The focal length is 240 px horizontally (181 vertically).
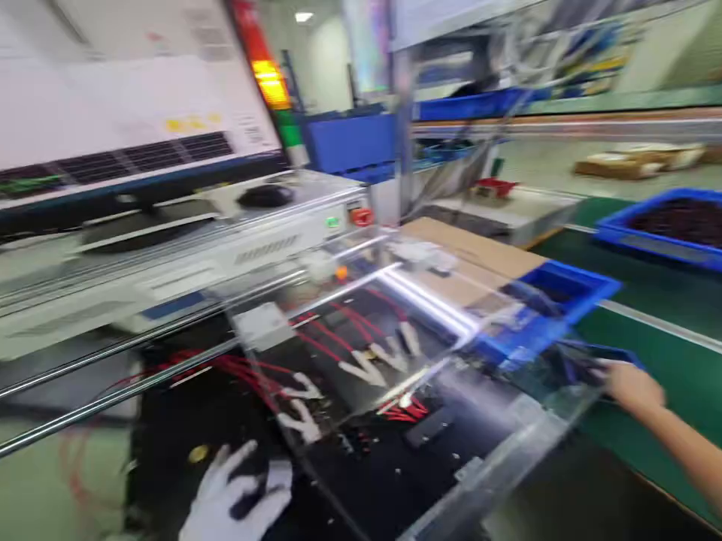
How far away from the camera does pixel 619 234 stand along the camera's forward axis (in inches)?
34.20

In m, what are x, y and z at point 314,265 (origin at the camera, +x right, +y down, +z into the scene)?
(-0.074, -0.009, 0.367)

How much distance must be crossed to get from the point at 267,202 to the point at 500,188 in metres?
0.967

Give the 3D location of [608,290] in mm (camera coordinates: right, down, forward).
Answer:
(555, 61, 557)

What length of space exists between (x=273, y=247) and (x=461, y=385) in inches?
18.81

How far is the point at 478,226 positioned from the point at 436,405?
762mm

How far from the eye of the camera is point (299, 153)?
44.0 cm

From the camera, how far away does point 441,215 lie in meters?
0.975

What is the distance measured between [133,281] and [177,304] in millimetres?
61

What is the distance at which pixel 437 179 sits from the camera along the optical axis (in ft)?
3.420

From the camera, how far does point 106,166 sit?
0.290 meters

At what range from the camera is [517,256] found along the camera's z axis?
68.1 centimetres

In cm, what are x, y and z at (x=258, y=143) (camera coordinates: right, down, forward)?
(-15.8, -25.8, 36.4)

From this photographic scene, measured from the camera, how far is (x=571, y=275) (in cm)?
56.7

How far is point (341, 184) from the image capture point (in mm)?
423

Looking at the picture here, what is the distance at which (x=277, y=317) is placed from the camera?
0.901 feet
